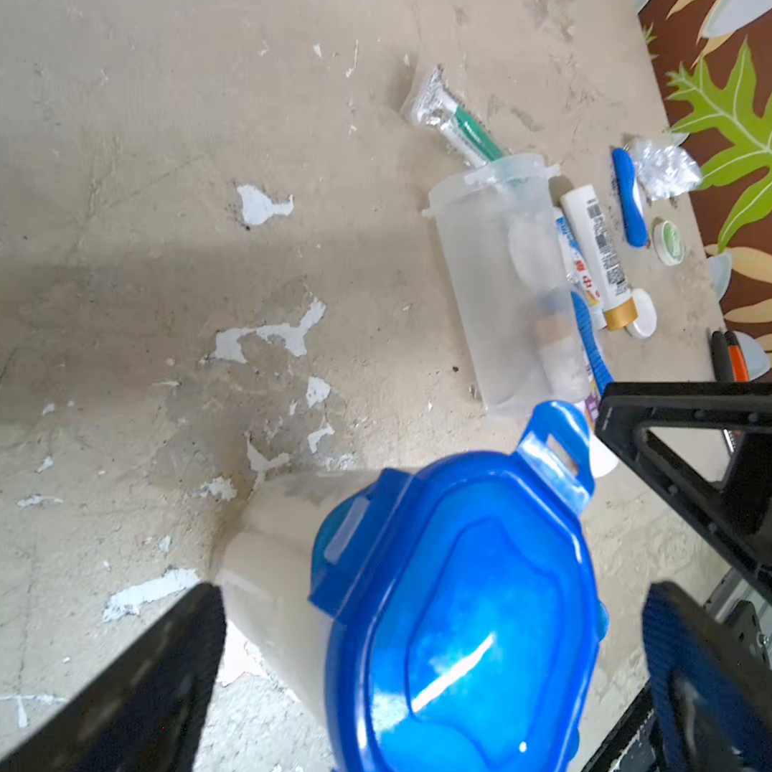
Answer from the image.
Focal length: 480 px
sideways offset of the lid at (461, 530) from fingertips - right by 5 millimetres
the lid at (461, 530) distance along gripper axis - 26 millimetres
